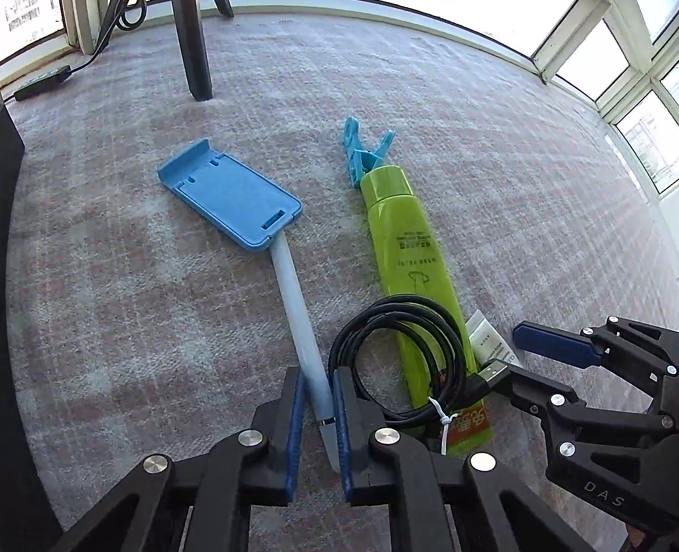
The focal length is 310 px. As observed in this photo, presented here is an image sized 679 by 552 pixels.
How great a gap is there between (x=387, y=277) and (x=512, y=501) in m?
0.108

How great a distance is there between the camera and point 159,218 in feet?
0.443

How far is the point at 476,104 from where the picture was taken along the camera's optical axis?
292 mm

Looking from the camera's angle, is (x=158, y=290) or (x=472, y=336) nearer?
(x=158, y=290)

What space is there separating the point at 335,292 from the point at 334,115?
13.5 cm

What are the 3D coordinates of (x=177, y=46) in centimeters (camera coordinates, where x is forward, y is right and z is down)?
(20.1, -14.4, -21.8)

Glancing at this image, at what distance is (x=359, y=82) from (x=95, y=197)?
222 mm

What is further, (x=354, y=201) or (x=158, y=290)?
(x=354, y=201)

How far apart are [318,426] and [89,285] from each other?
0.124m

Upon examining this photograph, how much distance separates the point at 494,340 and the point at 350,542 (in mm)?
131

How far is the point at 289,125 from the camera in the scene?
0.184 meters

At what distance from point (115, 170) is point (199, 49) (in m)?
0.100

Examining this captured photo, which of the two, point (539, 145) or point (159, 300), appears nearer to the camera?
point (159, 300)

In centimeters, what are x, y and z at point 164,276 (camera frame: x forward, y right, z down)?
(12.5, -7.9, -0.1)

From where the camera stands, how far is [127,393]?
0.330ft

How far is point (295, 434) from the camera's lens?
0.079m

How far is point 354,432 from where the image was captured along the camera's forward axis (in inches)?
3.15

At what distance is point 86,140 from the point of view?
13.9cm

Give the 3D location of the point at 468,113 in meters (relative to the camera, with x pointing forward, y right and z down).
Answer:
(0.273, 0.136, -0.170)

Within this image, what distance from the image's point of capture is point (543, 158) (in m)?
0.299

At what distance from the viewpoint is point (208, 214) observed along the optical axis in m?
0.136

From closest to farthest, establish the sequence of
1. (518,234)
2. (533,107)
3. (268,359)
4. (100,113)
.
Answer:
(268,359)
(100,113)
(518,234)
(533,107)

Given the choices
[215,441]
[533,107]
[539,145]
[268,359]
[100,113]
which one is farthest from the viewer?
[533,107]
